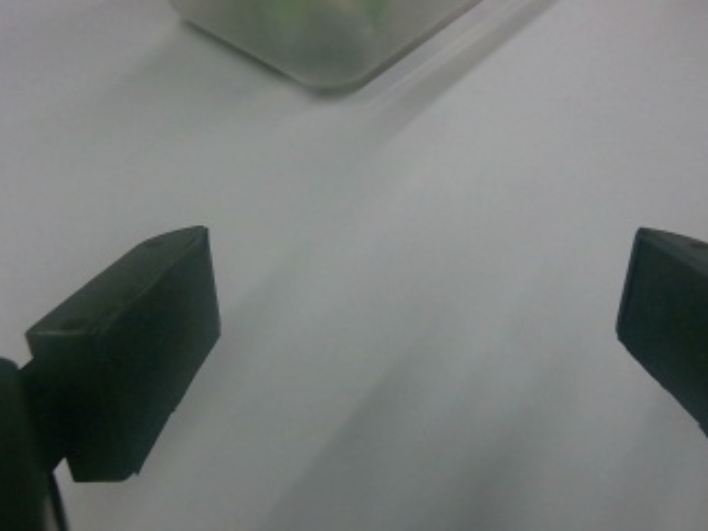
Q: distance between the spot at (138, 127) and the spot at (313, 372)?
A: 246 millimeters B: 145 millimeters
B
How far off is the spot at (178, 339) from whoever took this picture?
A: 10 millimeters B: 42 millimeters C: 85 millimeters D: 21 millimeters
C
As seen in the photo, which lies farther from the camera: the spot at (217, 120) or the spot at (131, 306)?
A: the spot at (131, 306) B: the spot at (217, 120)
B
